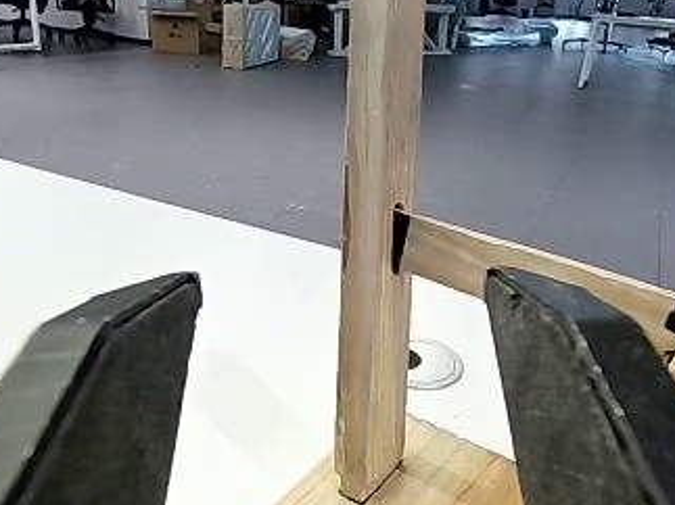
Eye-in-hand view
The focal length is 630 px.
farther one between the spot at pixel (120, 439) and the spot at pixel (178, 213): spot at pixel (178, 213)
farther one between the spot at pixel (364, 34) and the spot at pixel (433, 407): spot at pixel (433, 407)
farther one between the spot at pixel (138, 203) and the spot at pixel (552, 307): spot at pixel (138, 203)
